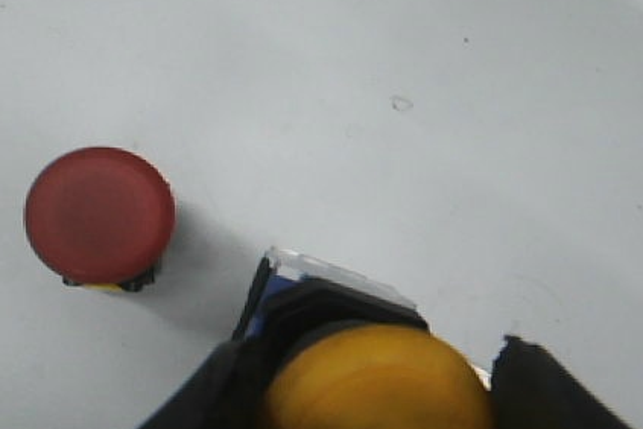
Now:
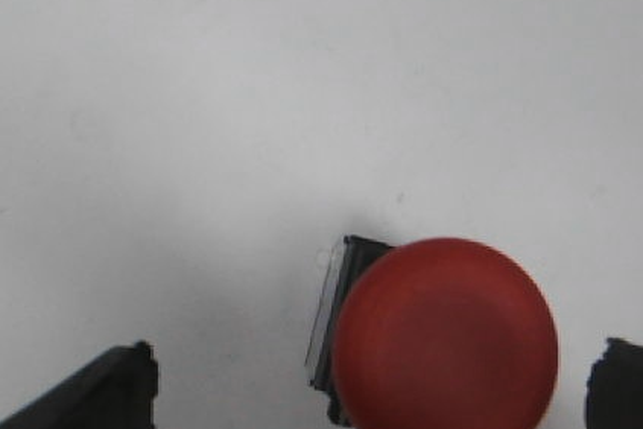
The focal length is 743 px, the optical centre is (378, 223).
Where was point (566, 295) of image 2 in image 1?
[269, 204]
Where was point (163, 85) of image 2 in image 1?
out of view
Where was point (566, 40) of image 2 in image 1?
[250, 24]
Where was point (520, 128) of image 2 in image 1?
[222, 89]
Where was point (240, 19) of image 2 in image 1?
out of view
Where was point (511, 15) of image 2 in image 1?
[206, 10]
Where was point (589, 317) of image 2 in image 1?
[287, 217]
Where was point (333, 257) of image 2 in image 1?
hidden
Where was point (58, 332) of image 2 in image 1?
out of view
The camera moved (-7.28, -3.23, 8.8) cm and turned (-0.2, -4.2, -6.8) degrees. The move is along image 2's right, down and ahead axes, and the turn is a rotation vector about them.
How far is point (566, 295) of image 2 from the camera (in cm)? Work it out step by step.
In image 1: (269, 204)
Lens distortion: small
With the camera's turn undone = (269, 204) rotated by (0.2, 4.2, 6.8) degrees = (327, 192)
Disparity in x = 327 - 566 = -239 px
Pixels from centre = 327 - 378 = -51 px
Depth = (focal length * move right - pixels from centre * move ahead) / disparity = (743 * (-7.28) - (-51) * 8.8) / (-239) = (-5409.04 - (-448.8)) / (-239) = -4960.24 / (-239) = 20.8 cm
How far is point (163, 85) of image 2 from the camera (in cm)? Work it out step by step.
In image 1: out of view, so can't triangulate
Estimated depth ≈ 19.1 cm
